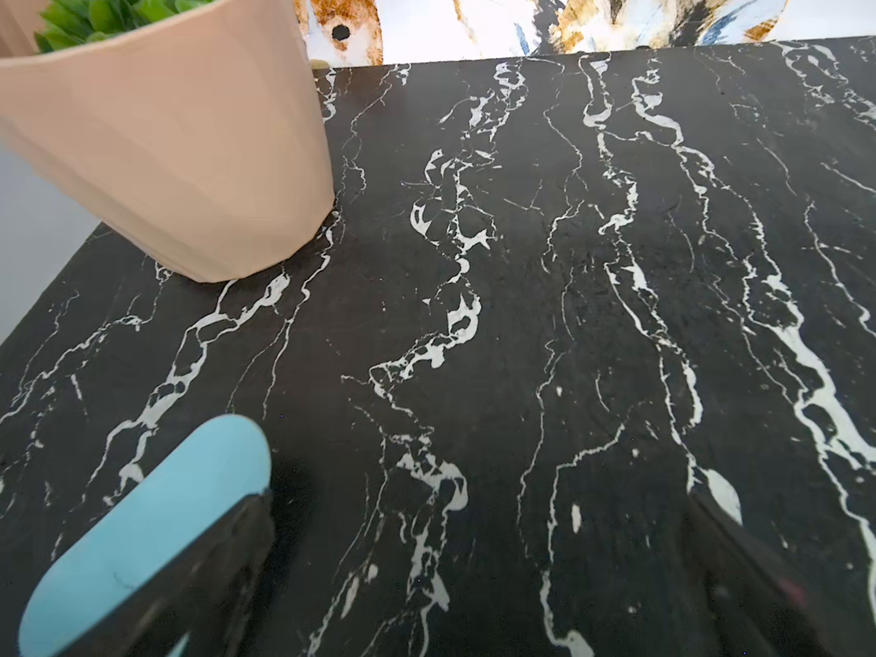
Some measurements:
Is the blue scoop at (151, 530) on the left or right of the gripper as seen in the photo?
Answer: Left.
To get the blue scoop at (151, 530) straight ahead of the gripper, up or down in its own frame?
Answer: The gripper should go down.
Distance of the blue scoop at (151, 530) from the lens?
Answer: I'd estimate 14.1 centimeters.
